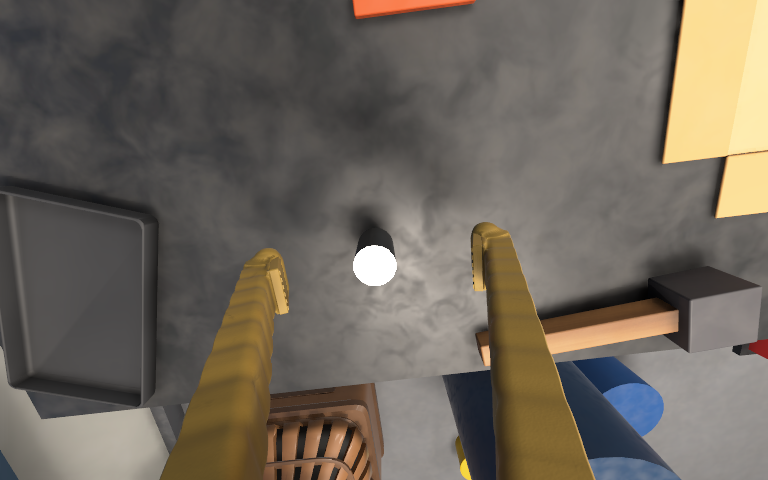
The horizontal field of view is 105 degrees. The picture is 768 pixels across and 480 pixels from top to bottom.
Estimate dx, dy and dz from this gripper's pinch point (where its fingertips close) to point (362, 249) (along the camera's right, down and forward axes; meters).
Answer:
(-0.013, -0.007, 0.010)

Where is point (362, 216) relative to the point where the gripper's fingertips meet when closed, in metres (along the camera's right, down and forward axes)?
(-0.017, -0.039, 0.063)

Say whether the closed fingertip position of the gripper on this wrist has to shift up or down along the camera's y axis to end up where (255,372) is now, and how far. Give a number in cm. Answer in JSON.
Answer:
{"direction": "down", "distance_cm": 3.2}

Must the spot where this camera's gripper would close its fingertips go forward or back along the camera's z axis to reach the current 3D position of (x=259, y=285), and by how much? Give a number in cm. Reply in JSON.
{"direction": "back", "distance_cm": 5.8}

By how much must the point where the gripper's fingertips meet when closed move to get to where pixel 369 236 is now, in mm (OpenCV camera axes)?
(-9, -18, 38)

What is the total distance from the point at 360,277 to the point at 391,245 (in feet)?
0.137

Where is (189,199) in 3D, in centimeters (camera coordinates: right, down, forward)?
(-18.8, -3.9, 28.9)

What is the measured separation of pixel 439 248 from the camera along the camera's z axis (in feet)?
1.007

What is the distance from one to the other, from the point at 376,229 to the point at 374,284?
0.063 metres

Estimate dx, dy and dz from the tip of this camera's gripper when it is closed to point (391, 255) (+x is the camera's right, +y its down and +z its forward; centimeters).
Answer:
(1.1, -0.3, 1.2)

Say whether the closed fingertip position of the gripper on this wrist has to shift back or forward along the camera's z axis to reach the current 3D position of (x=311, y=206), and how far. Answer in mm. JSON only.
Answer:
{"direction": "forward", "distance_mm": 60}

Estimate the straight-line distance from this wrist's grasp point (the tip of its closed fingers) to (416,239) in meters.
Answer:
0.082

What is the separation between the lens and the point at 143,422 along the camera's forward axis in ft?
4.261

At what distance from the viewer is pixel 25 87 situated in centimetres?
26.1

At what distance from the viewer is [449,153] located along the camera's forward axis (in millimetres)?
281

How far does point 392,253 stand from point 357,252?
0.029 meters

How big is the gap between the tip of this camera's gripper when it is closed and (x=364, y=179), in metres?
0.092

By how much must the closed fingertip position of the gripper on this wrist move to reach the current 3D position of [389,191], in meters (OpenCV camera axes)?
(0.010, -0.062, 0.057)

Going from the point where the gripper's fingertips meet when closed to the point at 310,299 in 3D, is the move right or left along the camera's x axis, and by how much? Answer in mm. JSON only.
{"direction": "left", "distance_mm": 74}

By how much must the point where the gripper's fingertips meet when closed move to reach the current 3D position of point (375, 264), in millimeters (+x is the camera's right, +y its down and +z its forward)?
(-2, 5, 14)
